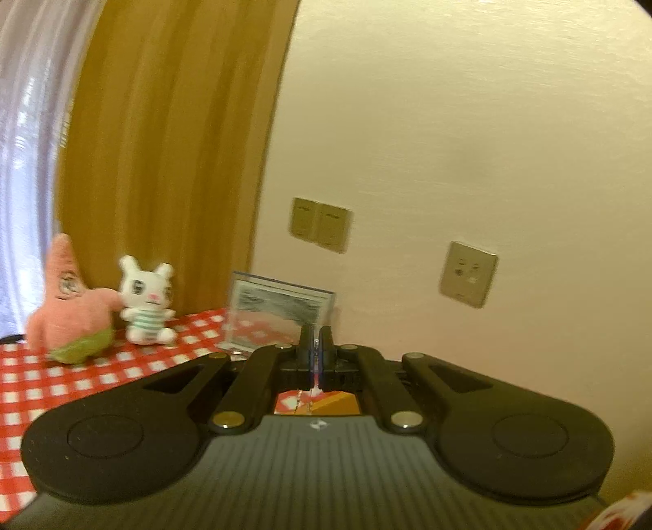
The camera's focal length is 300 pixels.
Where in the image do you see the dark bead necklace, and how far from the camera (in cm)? I can't spot any dark bead necklace.
Say the depth of pixel (x=347, y=97). Use a full sentence. Pixel (x=347, y=97) sits 58.4 cm from the camera.
Find a pink star plush and give the pixel. (x=67, y=298)
camera to pixel (x=118, y=170) longer than camera to the red-and-white checked tablecloth at (x=102, y=379)? Write 1 for yes and 0 for no. 1
Point to a white bunny plush. (x=147, y=302)
